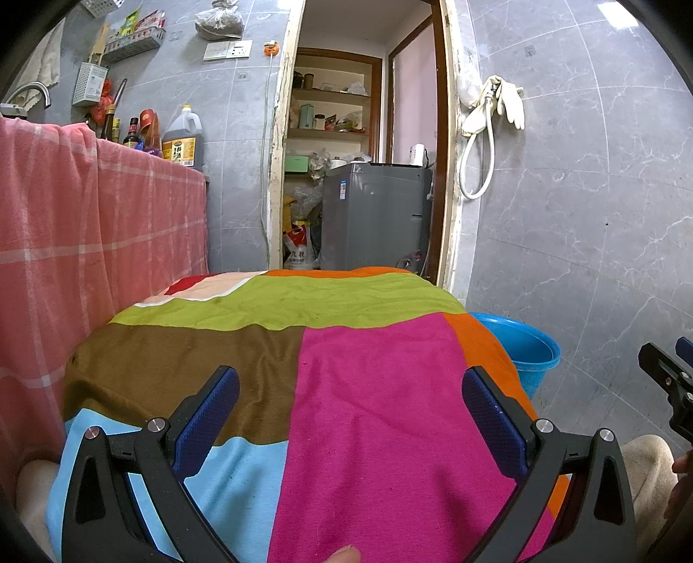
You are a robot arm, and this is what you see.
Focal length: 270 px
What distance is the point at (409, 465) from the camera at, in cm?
13.1
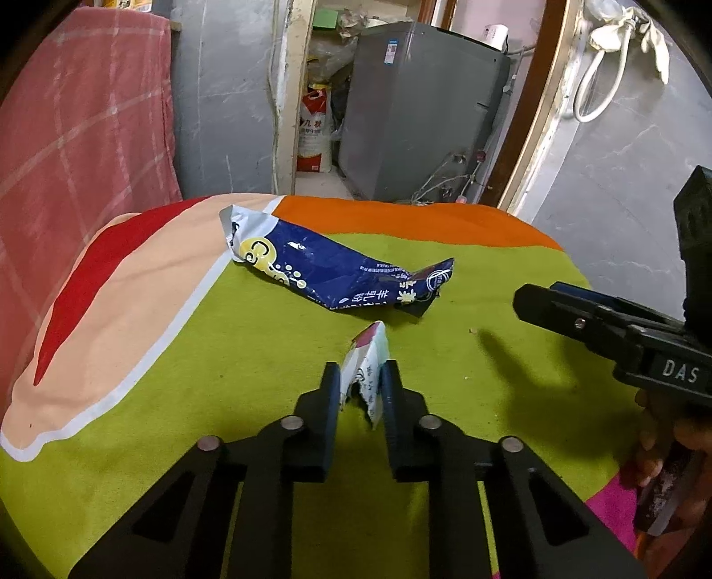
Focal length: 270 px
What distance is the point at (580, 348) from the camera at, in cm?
14.6
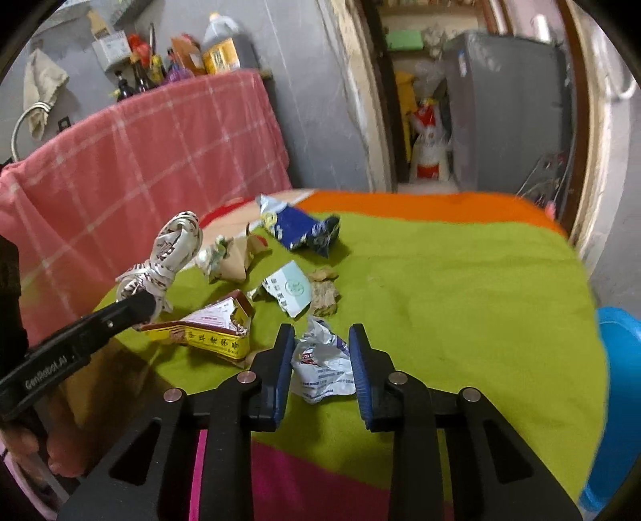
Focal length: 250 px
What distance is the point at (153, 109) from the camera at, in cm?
25.6
